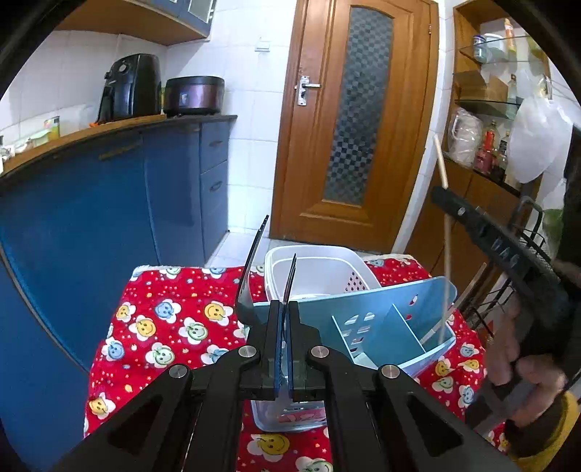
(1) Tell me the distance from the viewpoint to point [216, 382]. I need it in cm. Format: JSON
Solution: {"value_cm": 6.0}
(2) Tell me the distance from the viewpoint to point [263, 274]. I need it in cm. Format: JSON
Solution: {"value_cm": 35.2}
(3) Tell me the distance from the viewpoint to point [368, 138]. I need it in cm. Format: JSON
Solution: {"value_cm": 110.1}
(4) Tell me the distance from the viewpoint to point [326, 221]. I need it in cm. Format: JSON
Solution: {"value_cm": 139.4}
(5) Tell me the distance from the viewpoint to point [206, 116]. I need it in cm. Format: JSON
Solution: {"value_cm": 77.0}
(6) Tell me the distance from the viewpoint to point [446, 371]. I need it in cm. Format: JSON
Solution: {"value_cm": 22.2}
